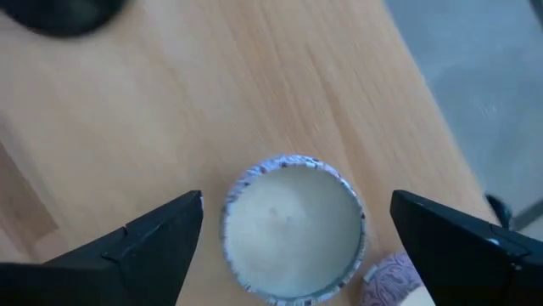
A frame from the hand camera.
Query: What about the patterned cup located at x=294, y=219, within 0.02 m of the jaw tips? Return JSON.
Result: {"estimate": true}
